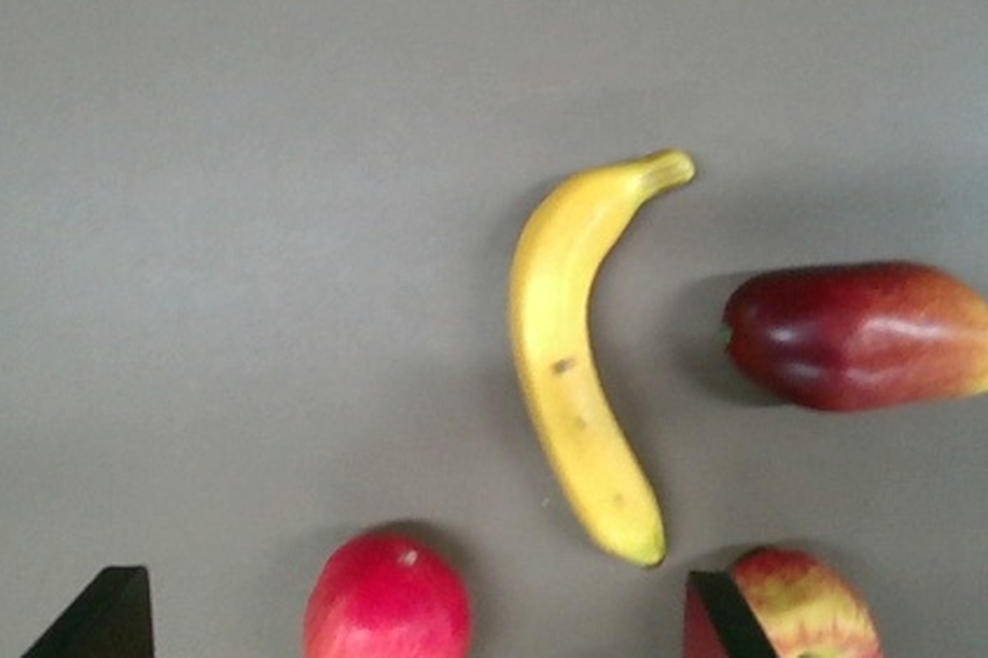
Which horizontal and vertical shift centers the end effector on the banana at pixel (571, 362)? I need it in millimeters. 52 mm right, 3 mm up
Looking at this frame, how far are the fingertips from the apple at pixel (816, 614)? I need it in millimeters. 271 mm
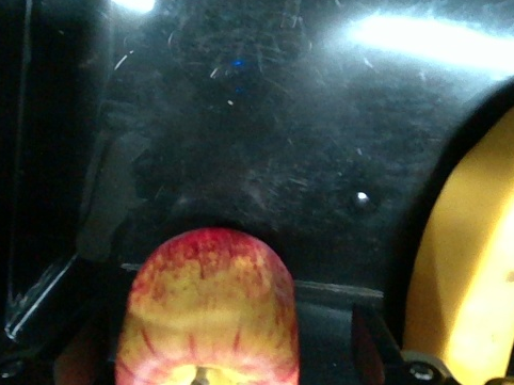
Looking at this frame, how far are the fingertips from the red-and-yellow apple? I need it in millimeters. 42 mm
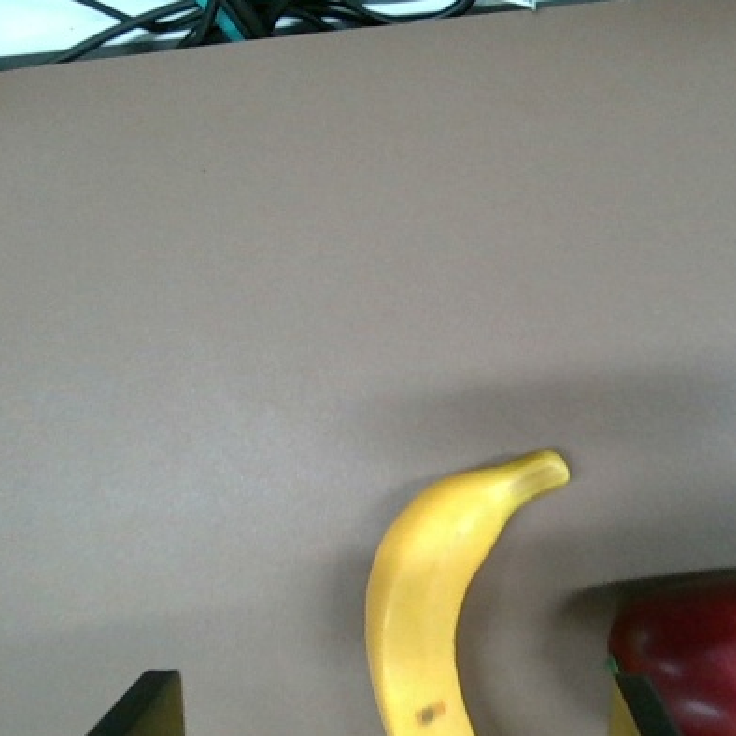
Looking at this frame, how far are the fingertips from the banana? I need it in millimeters. 113 mm
